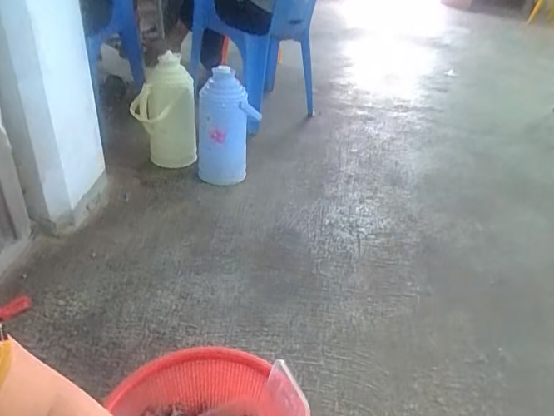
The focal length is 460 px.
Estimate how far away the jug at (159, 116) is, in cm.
158.8
